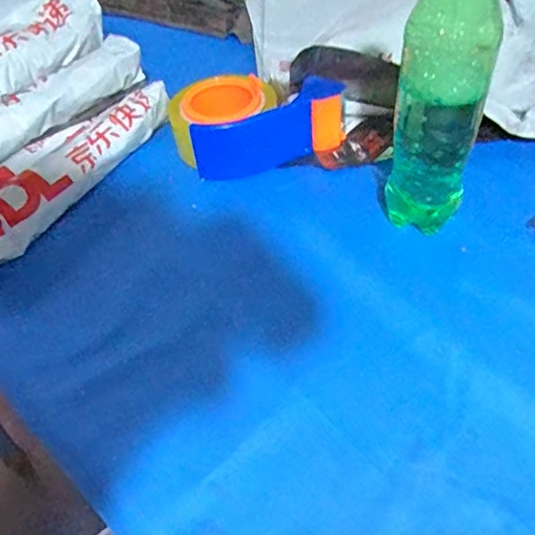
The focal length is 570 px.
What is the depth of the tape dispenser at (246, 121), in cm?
55.3
